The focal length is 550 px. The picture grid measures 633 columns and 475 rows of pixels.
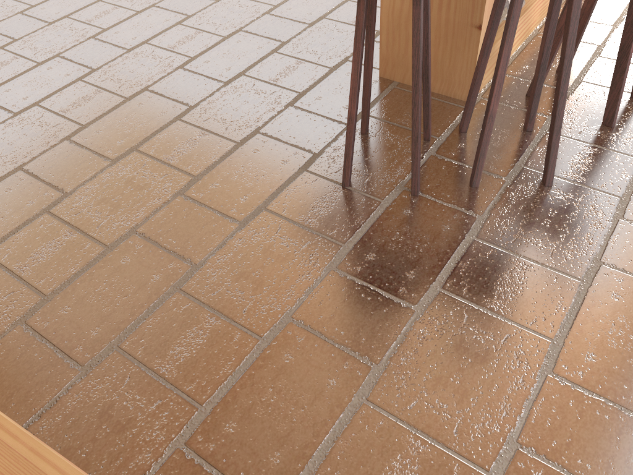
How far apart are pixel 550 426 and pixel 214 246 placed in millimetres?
1350

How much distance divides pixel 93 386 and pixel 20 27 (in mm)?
3078

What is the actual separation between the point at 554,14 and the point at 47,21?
3.34 meters

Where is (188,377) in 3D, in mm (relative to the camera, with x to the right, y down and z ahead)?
(-420, 459, 1796)

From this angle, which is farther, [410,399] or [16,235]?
[16,235]

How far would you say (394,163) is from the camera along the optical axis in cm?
250

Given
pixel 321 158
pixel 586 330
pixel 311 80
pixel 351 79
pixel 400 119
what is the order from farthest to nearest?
pixel 311 80 > pixel 400 119 > pixel 321 158 > pixel 351 79 > pixel 586 330

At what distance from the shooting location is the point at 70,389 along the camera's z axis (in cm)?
179

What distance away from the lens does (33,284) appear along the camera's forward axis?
213 centimetres

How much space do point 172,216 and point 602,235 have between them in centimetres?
173

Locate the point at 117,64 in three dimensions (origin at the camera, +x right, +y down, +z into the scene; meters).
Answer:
(-1.21, -1.05, 3.32)

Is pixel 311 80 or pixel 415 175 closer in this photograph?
pixel 415 175

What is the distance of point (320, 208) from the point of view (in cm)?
232

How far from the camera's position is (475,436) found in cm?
160

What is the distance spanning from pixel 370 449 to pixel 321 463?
15 cm

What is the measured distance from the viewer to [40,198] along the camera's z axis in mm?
2486

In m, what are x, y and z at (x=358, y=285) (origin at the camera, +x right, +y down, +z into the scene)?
(0.15, 0.18, 2.02)

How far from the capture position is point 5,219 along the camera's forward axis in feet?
7.87

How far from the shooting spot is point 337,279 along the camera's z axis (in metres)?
2.04

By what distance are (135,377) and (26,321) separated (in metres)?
0.52

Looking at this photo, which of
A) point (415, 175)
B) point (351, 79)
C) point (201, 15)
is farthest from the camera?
point (201, 15)

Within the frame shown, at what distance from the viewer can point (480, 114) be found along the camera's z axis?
272cm

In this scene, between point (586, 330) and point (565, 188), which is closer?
point (586, 330)
